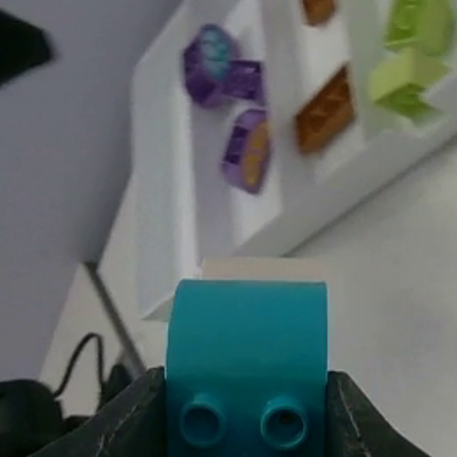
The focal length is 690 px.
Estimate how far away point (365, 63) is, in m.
0.409
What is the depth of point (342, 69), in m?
0.438
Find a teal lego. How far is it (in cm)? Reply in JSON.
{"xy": [249, 340], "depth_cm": 13.6}
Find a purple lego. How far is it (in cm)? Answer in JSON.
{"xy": [246, 160], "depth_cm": 50.7}
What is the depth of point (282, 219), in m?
0.437
